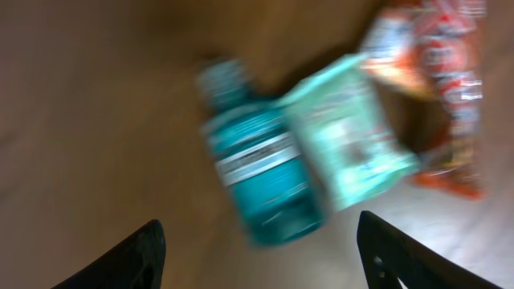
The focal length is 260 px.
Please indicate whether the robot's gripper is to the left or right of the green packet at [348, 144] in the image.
left
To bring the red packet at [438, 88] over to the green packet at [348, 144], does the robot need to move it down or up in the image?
down
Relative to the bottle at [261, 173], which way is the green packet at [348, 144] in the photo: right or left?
right
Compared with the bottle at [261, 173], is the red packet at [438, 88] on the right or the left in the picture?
right
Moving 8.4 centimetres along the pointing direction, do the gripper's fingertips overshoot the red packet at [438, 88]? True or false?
false
